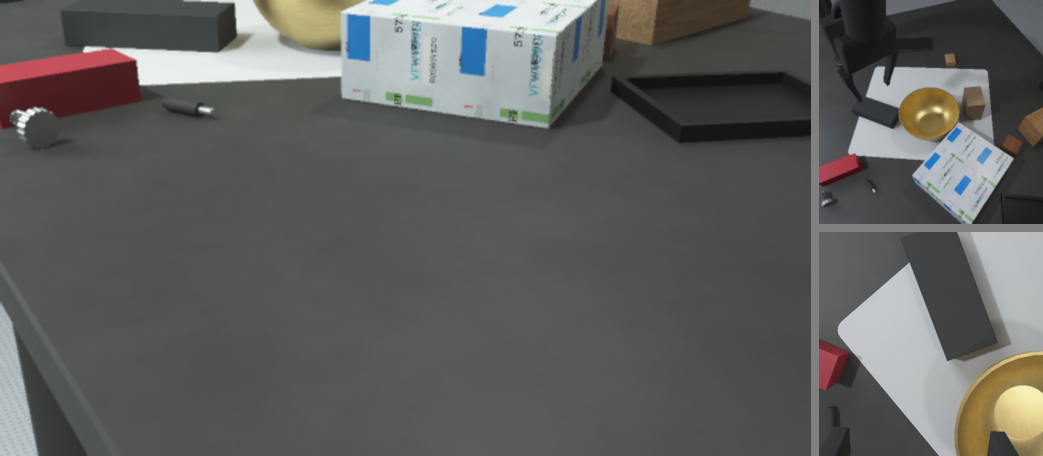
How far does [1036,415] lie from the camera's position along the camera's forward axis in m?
0.301

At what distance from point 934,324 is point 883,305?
0.072 metres

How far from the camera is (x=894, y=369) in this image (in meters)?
0.310

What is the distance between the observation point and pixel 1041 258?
286mm

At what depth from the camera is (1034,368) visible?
0.283 m

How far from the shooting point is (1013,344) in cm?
29.8

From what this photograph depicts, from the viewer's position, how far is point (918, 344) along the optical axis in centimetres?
30.5

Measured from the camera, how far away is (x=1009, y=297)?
0.293 metres

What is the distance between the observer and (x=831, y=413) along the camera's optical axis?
0.312 m

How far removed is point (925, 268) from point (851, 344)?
5.02 inches

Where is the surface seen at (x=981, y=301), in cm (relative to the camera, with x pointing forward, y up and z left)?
(26.4, 4.4, -5.2)

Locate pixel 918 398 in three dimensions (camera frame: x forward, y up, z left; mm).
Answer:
(312, -65, 14)

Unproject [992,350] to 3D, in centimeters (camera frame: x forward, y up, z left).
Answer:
(30.0, -0.8, -7.2)

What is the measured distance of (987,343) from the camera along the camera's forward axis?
0.268 metres
